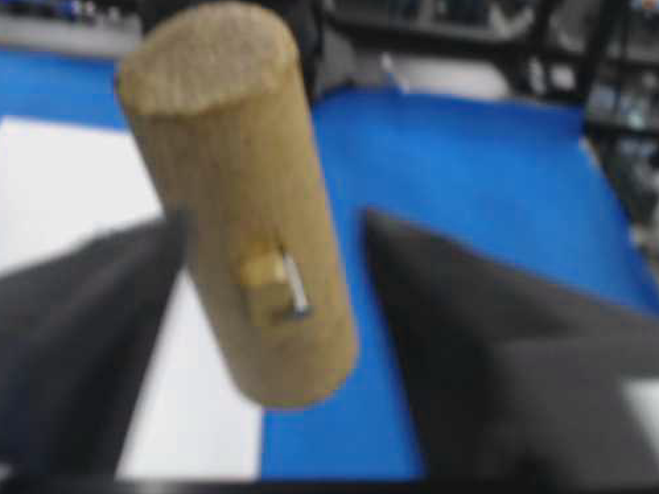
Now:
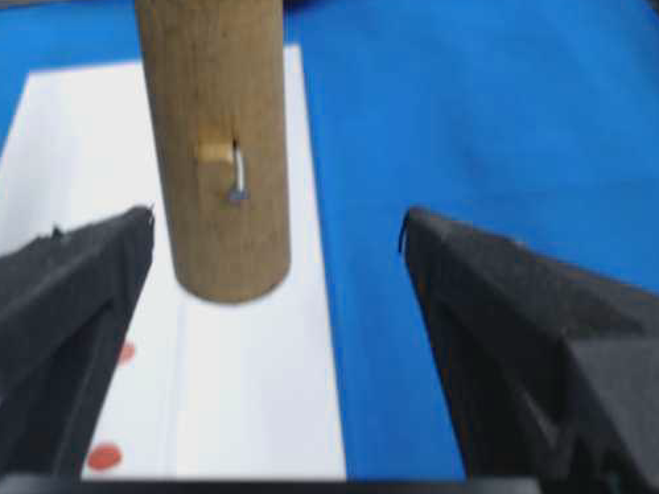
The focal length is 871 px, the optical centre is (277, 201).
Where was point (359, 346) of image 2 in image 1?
[286, 472]
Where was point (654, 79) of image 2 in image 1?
[608, 266]
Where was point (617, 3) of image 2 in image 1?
[583, 185]
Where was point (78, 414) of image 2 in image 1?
on the gripper
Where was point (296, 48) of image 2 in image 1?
hidden
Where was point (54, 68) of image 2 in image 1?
[30, 119]
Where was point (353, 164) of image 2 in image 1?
hidden
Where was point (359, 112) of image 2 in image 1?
hidden
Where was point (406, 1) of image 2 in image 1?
[386, 137]
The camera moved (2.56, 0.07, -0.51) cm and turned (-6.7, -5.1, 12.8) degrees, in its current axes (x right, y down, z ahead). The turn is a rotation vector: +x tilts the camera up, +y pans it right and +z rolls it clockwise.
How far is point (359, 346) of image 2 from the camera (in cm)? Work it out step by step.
Same point in image 1: (286, 472)
Lens distortion: small
Without the rotation = (286, 472) rotated by (6.7, 5.1, -12.8) degrees = (409, 349)
Shift in x = 409 − 359 = 50 px
Pixels from centre = 409 − 277 = 132 px
Depth = (focal length × move right − pixels from centre × move ahead) / shift = (871 × 2.56 − 132 × (-0.51)) / 50 = (2229.76 − (-67.32)) / 50 = 2297.08 / 50 = 45.9 cm
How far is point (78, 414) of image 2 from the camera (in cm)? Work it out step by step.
Same point in image 1: it moves with the camera, so can't triangulate
Estimated depth ≈ 13.5 cm
